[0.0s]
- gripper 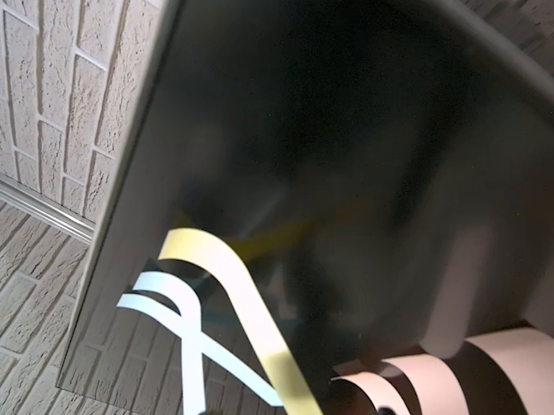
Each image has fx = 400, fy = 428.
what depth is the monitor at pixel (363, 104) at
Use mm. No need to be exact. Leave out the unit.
59
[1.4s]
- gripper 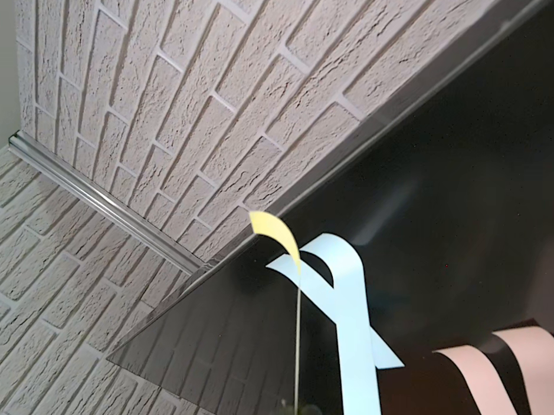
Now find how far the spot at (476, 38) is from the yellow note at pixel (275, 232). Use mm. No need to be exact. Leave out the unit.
100
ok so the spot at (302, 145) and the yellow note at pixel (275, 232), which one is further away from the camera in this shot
spot at (302, 145)
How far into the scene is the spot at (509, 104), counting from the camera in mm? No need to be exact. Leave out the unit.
89
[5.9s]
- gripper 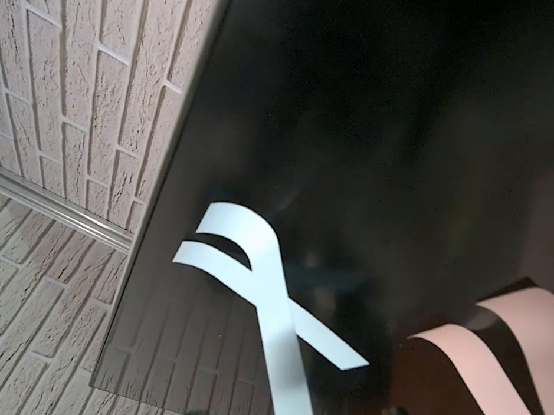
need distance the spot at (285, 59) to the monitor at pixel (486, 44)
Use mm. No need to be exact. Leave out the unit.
33
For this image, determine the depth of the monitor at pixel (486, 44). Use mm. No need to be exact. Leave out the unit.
59
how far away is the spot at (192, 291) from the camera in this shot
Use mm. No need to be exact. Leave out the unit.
169
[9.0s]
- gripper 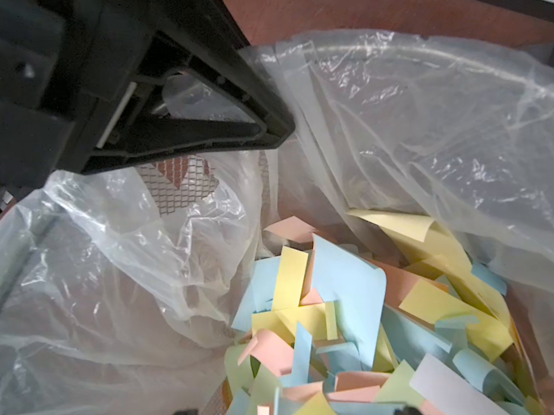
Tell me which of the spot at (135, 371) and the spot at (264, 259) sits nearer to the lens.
spot at (135, 371)
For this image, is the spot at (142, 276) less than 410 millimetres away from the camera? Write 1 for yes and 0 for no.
1
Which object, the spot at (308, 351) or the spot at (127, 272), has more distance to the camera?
spot at (308, 351)
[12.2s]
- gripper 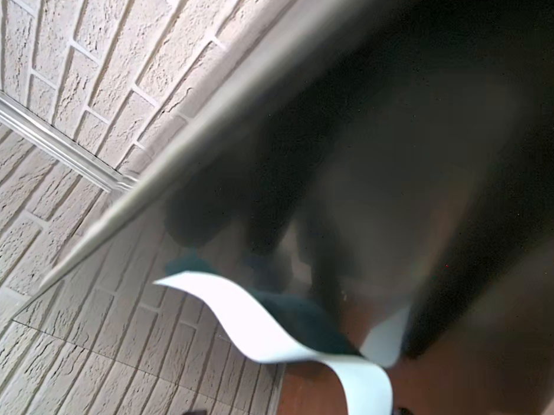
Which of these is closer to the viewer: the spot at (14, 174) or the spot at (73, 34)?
spot at (73, 34)
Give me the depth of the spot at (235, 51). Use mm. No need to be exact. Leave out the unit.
469
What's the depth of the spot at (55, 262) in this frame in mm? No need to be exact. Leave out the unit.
779
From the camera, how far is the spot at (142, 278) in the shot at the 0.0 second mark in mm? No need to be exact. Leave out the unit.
136
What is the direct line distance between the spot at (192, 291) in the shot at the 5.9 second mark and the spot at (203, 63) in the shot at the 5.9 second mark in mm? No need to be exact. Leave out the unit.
111
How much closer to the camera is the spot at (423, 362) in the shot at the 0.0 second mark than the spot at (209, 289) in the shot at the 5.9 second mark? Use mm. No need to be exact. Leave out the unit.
36
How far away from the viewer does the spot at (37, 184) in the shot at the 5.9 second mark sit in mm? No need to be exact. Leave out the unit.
873
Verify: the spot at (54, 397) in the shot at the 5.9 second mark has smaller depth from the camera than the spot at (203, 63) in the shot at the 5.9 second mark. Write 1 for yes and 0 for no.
0
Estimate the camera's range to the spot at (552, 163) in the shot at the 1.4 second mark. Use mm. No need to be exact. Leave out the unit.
95
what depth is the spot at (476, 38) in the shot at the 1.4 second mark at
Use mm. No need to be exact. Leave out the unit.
87
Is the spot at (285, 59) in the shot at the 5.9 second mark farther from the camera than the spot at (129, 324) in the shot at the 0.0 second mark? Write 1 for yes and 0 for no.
0
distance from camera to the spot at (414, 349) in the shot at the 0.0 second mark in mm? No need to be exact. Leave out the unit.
126
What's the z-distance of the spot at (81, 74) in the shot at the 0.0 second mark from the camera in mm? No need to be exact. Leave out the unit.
567
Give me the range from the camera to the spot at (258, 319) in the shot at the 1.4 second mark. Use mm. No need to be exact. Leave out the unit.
244
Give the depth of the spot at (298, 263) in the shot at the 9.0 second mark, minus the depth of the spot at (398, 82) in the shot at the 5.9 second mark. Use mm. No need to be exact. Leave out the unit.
157
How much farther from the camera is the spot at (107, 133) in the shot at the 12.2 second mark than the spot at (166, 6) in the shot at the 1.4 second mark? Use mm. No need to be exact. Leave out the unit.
210
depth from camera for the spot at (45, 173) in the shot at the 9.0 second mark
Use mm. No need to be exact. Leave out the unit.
105
